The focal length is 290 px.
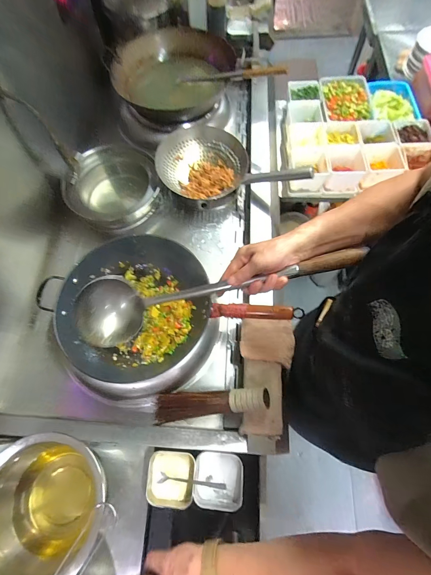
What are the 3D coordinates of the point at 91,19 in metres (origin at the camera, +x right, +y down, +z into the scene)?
(-0.448, -0.973, 1.037)

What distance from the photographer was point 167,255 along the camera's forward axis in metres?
0.775

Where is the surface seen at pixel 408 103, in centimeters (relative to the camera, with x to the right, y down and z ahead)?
(67.7, -64.7, 100.4)

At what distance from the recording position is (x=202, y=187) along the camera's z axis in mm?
941

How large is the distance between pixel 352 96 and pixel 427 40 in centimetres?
33.4

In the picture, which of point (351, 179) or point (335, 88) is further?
point (335, 88)

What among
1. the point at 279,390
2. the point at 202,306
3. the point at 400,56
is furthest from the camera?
the point at 400,56

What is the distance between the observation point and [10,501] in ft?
1.855

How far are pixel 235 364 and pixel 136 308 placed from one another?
0.307 m

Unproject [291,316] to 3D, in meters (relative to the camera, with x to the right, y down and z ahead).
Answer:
(0.171, 0.065, 0.644)

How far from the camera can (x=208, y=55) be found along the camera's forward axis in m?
1.007

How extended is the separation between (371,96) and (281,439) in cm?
117.0

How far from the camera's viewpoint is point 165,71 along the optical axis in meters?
1.040

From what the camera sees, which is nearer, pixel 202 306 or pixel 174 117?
pixel 202 306

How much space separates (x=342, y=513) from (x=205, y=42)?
1997mm

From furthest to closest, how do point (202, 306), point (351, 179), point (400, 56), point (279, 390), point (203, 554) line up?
1. point (400, 56)
2. point (351, 179)
3. point (202, 306)
4. point (279, 390)
5. point (203, 554)

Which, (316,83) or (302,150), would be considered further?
(316,83)

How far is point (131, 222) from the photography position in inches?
36.40

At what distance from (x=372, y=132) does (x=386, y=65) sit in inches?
20.84

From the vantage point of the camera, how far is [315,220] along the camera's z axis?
18.59 inches

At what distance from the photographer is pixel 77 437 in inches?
24.88

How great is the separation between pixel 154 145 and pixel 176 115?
0.498 ft

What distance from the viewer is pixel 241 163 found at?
100.5 centimetres
